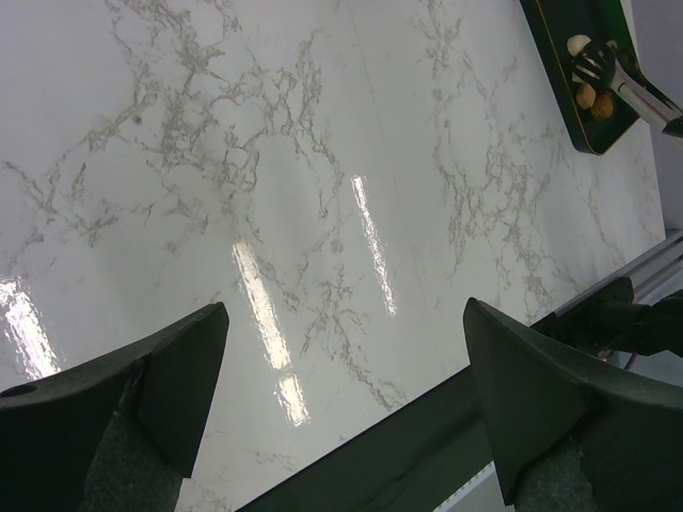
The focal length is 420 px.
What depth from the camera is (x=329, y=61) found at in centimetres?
36.0

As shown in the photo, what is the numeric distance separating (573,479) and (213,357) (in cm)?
10.3

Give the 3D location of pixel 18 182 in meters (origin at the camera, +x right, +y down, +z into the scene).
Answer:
(-0.200, -0.045, 0.251)

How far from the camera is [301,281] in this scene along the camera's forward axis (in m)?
0.347

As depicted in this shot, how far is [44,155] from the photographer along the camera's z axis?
0.258m

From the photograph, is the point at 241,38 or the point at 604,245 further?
the point at 604,245

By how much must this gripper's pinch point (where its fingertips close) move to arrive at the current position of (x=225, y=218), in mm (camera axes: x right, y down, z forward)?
(-90, -48, 166)

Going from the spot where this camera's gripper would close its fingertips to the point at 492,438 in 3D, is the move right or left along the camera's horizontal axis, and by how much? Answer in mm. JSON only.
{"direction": "right", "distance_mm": 44}

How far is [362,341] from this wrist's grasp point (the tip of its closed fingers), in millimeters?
236

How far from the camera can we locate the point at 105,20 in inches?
10.80

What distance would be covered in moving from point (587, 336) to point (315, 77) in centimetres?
46.2

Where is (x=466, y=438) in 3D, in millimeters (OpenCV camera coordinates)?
(126, 192, 439)

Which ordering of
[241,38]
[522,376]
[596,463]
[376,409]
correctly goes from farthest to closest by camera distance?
1. [376,409]
2. [241,38]
3. [522,376]
4. [596,463]

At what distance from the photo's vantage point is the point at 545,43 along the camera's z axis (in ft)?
1.625

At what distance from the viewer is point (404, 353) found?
0.402 m

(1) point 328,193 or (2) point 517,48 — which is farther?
(2) point 517,48

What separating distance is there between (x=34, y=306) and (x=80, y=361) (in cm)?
4.4

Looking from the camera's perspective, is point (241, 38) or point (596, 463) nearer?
point (596, 463)

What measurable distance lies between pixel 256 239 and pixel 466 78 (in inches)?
11.44

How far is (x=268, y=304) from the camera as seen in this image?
1.090ft

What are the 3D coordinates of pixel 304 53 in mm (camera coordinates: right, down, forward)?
(-36, -170, 348)

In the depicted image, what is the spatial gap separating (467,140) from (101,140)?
0.341m

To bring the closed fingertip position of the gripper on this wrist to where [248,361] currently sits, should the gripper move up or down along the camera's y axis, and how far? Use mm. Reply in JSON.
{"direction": "down", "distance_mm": 62}

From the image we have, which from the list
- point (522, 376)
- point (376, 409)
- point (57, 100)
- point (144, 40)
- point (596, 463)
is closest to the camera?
point (596, 463)

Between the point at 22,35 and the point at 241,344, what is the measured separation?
243 millimetres

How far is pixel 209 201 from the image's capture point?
309 mm

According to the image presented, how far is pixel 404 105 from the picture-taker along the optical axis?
40.1 centimetres
